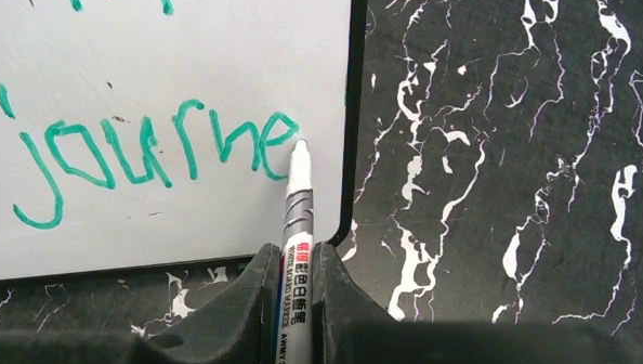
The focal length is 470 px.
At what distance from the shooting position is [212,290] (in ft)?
0.80

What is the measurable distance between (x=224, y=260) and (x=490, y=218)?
15.3 cm

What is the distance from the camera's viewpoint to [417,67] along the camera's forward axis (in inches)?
11.84

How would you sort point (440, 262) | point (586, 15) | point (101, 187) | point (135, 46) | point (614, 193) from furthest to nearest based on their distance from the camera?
point (586, 15) → point (614, 193) → point (440, 262) → point (101, 187) → point (135, 46)

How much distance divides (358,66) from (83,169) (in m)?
0.11

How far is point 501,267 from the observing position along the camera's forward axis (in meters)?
0.26

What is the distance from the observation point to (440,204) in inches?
10.68

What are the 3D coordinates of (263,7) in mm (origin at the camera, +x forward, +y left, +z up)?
(154, 19, 57)

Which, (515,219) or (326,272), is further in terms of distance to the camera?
(515,219)

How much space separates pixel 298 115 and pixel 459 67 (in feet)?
0.53

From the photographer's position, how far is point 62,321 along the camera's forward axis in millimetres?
231

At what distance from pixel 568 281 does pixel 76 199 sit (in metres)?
0.26

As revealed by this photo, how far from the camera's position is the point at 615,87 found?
31.1cm

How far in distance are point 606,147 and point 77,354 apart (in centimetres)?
33.0

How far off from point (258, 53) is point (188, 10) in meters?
0.03

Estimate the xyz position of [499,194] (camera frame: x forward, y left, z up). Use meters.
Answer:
(0.277, -0.105, -0.007)

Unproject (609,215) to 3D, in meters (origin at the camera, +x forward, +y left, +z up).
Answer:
(0.279, -0.173, -0.020)

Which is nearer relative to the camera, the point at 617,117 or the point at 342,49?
the point at 342,49

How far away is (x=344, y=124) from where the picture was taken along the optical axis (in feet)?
0.62

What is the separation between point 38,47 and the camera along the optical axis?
153 mm

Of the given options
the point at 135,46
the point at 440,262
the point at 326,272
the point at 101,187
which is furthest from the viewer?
the point at 440,262

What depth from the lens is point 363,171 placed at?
27.3cm

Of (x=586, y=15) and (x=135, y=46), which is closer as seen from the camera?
(x=135, y=46)
